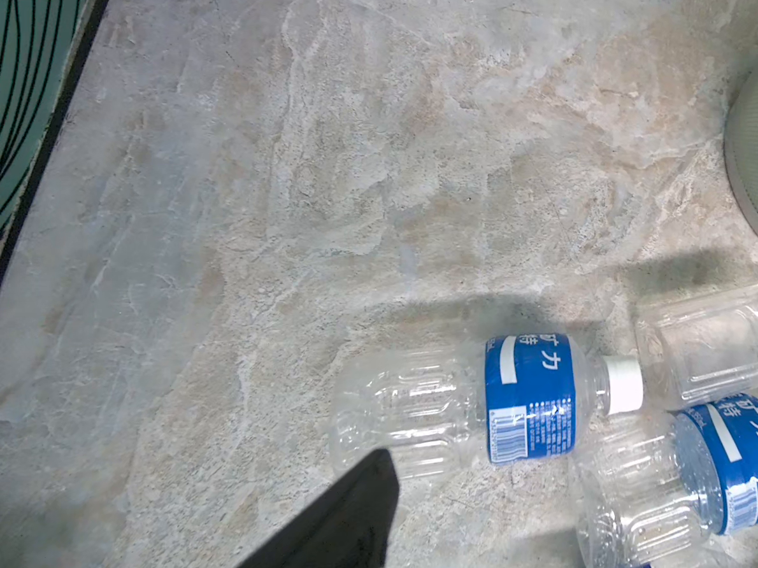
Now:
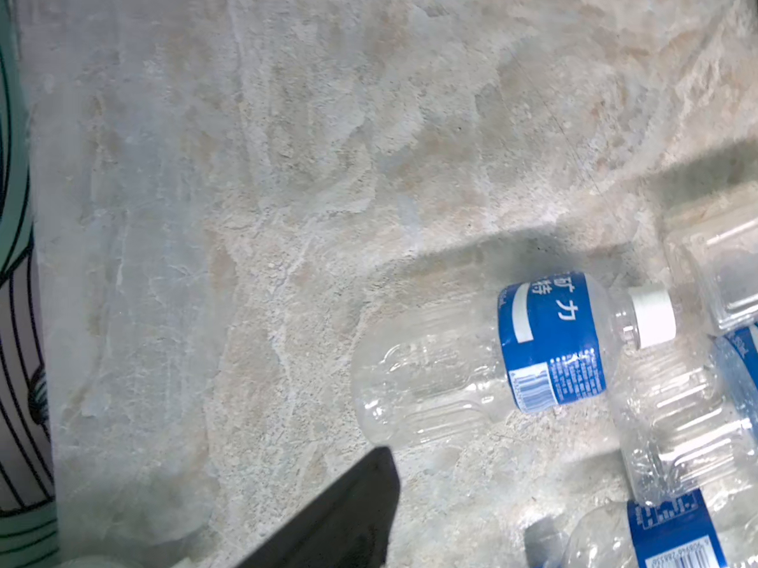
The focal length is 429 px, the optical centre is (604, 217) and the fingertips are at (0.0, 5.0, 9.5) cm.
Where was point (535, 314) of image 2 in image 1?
[521, 360]
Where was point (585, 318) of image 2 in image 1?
[566, 369]
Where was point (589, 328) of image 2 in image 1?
[569, 379]
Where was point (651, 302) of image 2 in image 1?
[623, 370]
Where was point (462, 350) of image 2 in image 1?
[446, 387]
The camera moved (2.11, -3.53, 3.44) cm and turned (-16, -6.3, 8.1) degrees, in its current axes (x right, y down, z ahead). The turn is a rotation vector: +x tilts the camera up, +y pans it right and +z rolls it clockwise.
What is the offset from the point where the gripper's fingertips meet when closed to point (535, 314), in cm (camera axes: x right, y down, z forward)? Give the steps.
Same point in image 1: (521, 360)
Lens distortion: small
With the camera's turn undone = (521, 360) rotated by (16, 6.3, -8.1) degrees = (584, 241)
Shift in y = 241 − 314 = -73 px
Pixels from centre = 241 − 217 = 24 px
Depth = (focal length × move down − pixels from centre × move ahead) ÷ shift = (429 × (-3.53) − 24 × 3.44) ÷ (-73) = (-1514.37 − 82.56) ÷ (-73) = -1596.93 ÷ (-73) = 21.9 cm
Right of the camera ≈ -3.5 cm
Down from the camera ≈ 4.6 cm
From the fingertips = (right, down, depth) − fingertips = (-3.5, 4.6, 21.9) − (0.0, 5.0, 9.5) = (-3.5, -0.4, 12.4) cm
Is that point where the fingertips would close? no
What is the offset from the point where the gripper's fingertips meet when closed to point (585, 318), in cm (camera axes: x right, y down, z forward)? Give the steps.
Same point in image 1: (566, 369)
Lens distortion: small
With the camera's turn undone = (566, 369) rotated by (16, 6.3, -8.1) degrees = (627, 244)
Shift in y = 244 − 318 = -74 px
Pixels from centre = 244 − 217 = 27 px
Depth = (focal length × move down − pixels from centre × move ahead) ÷ shift = (429 × (-3.53) − 27 × 3.44) ÷ (-74) = (-1514.37 − 92.88) ÷ (-74) = -1607.25 ÷ (-74) = 21.7 cm
Right of the camera ≈ -1.0 cm
Down from the camera ≈ 4.8 cm
From the fingertips = (right, down, depth) − fingertips = (-1.0, 4.8, 21.7) − (0.0, 5.0, 9.5) = (-1.0, -0.2, 12.2) cm
Is that point where the fingertips would close? no
